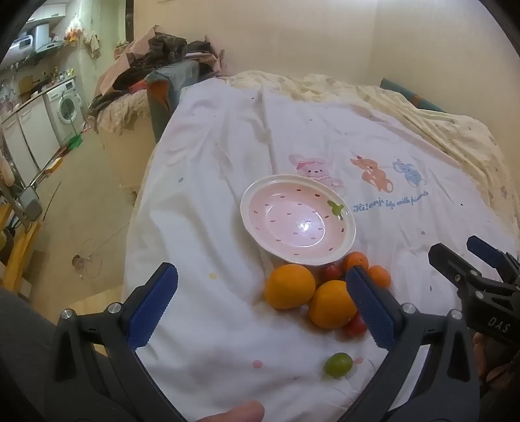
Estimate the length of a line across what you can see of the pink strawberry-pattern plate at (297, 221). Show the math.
Physical size ≈ 19.6 cm
Edge pixels: (242, 197), (353, 243)
Size in pixels = √((353 − 242)² + (243 − 197)²) = 120 px
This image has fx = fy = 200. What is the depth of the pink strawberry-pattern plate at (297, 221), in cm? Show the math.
Distance from the camera = focal length × physical size ÷ size in pixels = 200 × 19.6 ÷ 120 = 32.7 cm
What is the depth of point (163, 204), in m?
0.300
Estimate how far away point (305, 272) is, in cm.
22.5
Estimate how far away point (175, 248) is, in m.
0.249
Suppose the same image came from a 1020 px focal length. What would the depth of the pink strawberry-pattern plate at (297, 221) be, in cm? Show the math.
Distance from the camera = focal length × physical size ÷ size in pixels = 1020 × 19.6 ÷ 120 = 166.6 cm
